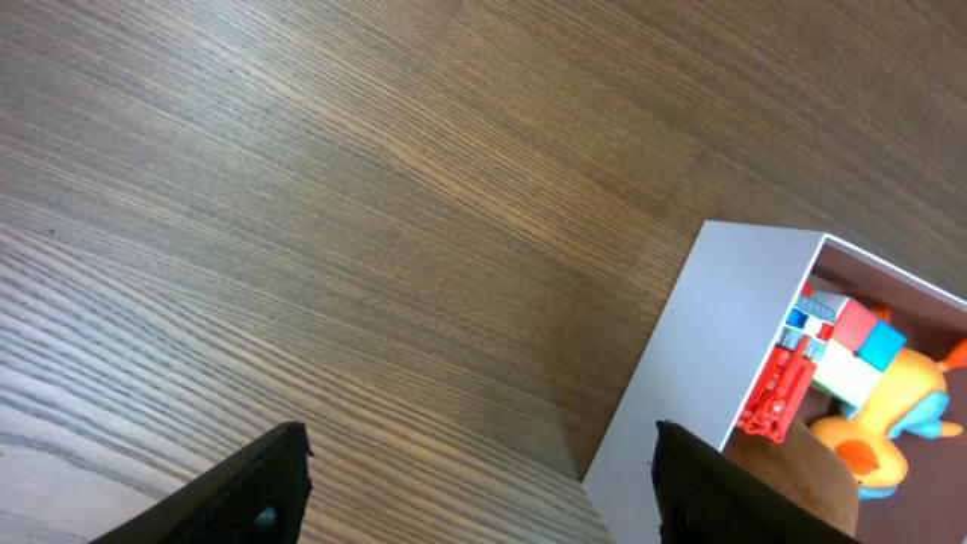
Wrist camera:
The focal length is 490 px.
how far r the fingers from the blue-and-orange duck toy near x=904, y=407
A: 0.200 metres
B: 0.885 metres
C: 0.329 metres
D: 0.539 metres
C
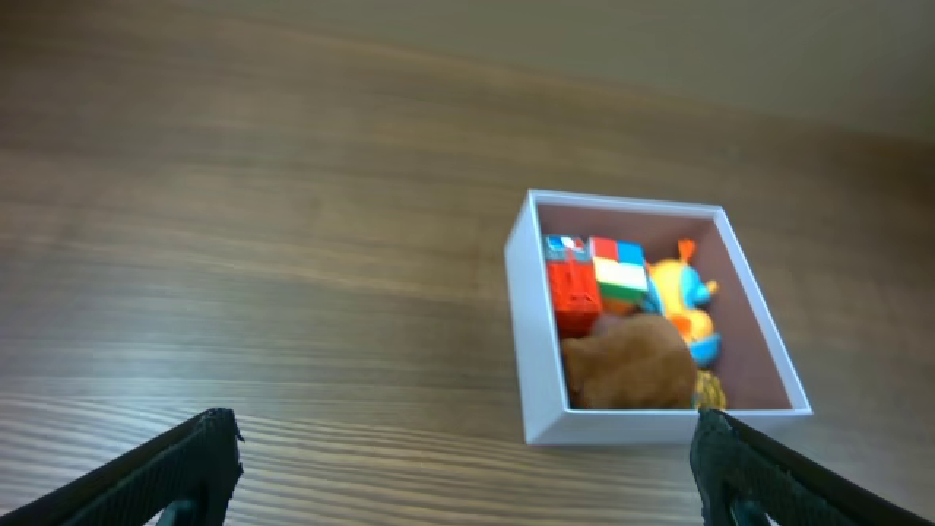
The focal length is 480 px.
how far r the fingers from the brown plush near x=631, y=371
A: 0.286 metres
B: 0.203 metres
A
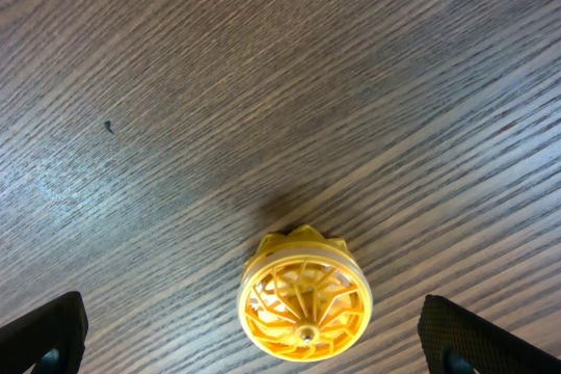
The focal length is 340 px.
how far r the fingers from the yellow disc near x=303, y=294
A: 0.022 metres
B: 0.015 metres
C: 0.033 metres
C
